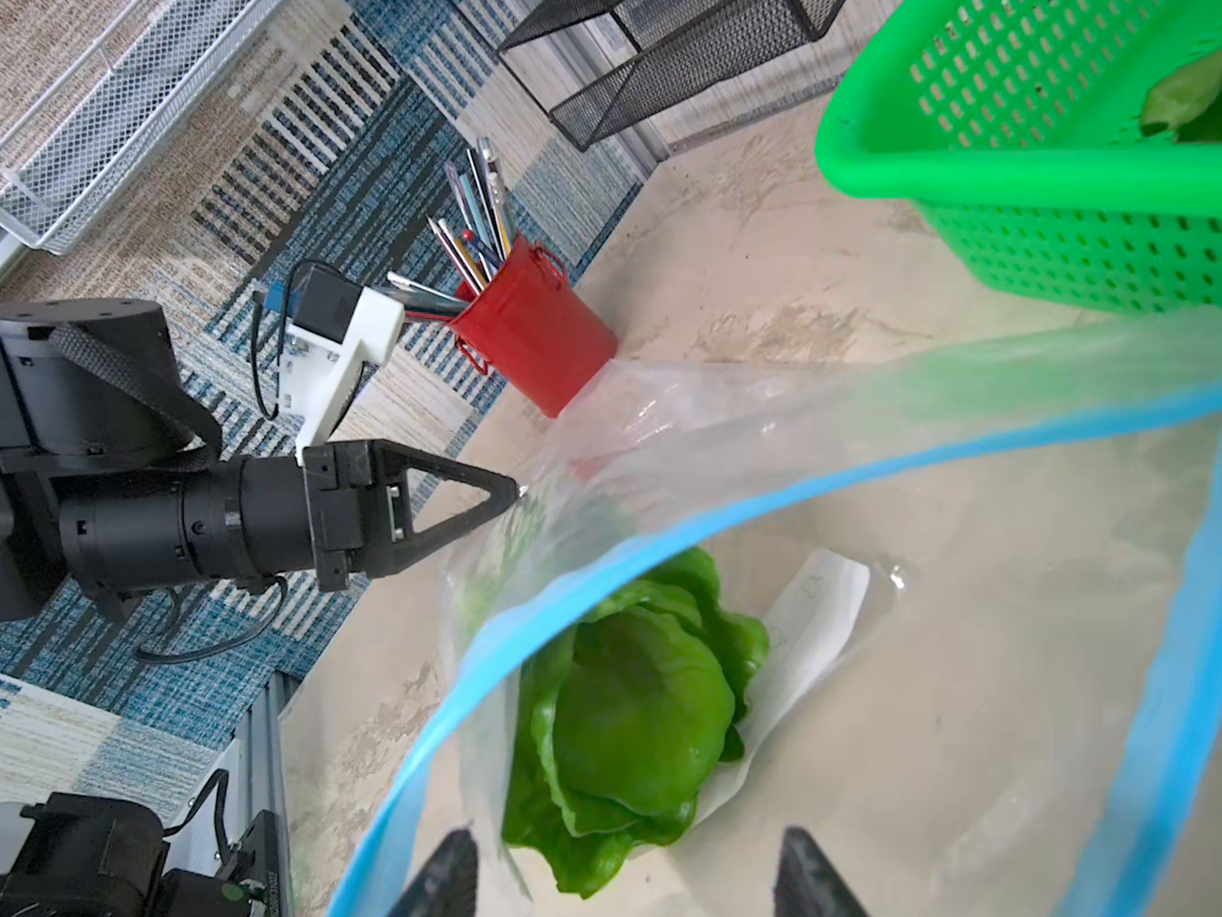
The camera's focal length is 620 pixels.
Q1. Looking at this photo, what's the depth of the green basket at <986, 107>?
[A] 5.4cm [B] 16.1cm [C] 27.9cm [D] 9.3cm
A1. [C] 27.9cm

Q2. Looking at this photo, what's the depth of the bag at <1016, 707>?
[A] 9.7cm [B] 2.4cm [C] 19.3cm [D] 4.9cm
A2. [C] 19.3cm

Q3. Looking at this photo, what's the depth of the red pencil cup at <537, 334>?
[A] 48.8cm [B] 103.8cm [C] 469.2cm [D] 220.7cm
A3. [A] 48.8cm

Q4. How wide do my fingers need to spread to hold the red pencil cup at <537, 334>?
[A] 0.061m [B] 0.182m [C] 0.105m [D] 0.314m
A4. [C] 0.105m

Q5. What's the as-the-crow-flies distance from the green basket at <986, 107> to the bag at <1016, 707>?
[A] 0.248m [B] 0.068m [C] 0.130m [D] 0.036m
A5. [A] 0.248m

